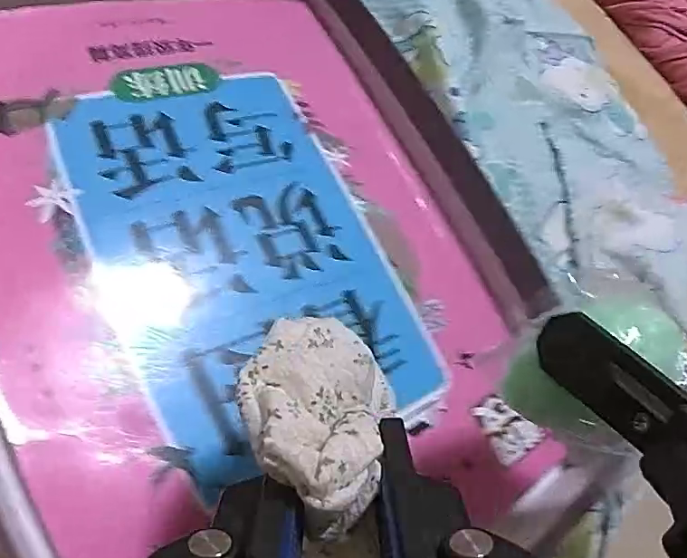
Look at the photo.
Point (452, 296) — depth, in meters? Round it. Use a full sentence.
Point (452, 296) is at a depth of 0.24 m.
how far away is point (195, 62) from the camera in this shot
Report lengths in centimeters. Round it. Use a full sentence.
The camera sees point (195, 62) at a depth of 23 cm.
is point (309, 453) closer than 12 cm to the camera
Yep.
